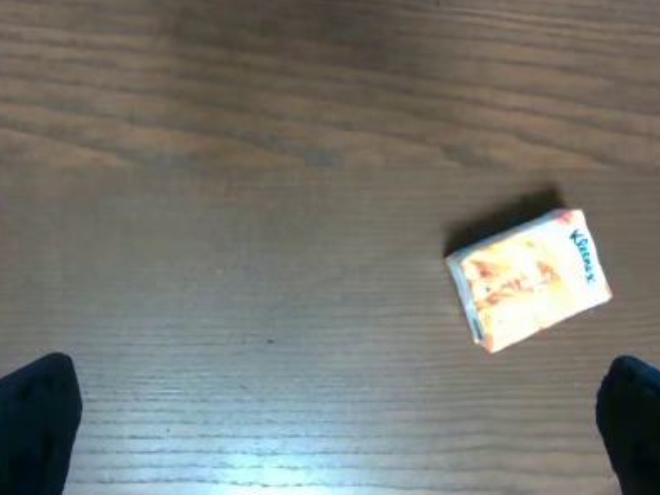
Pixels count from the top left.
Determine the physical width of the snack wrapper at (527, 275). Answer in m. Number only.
0.054
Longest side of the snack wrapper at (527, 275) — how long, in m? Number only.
0.076
